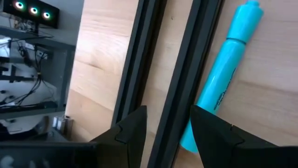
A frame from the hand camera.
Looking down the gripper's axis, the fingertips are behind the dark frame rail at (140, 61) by 52 millimeters.
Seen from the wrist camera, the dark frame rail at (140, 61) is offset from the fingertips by 20 millimeters to the left.
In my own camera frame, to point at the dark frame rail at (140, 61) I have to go up.
